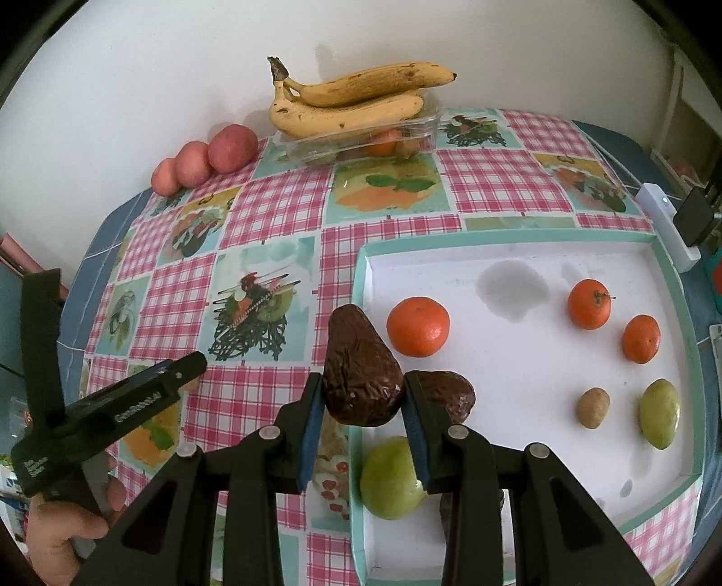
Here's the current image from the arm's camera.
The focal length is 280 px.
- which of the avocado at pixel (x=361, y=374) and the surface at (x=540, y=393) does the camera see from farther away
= surface at (x=540, y=393)
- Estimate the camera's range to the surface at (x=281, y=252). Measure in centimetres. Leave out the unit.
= 24.7
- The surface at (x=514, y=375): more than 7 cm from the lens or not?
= yes
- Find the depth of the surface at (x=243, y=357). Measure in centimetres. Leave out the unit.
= 21.2
